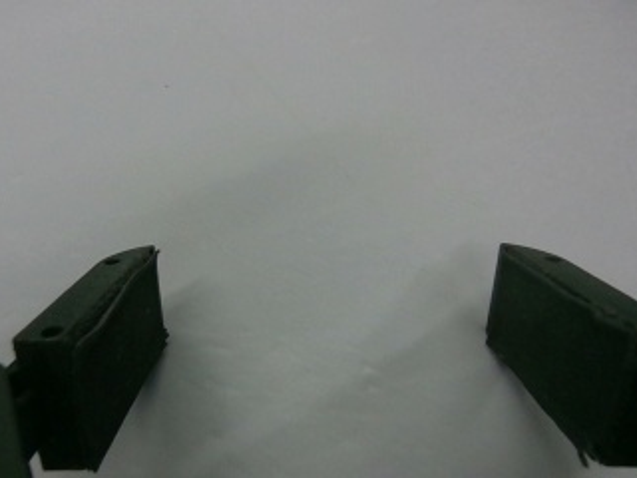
Query: Could you estimate how far the spot at x=494, y=313 is from the camera?
1: 5.4 cm
2: 9.6 cm
Result: 2
Query: What depth does the camera see the spot at x=430, y=389 at?
1: 5.9 cm
2: 16.5 cm
3: 9.9 cm
Result: 3
Query: How distant is the spot at x=596, y=208 from the spot at x=104, y=224?
1: 9.4 cm
2: 13.9 cm
3: 6.4 cm
Result: 2
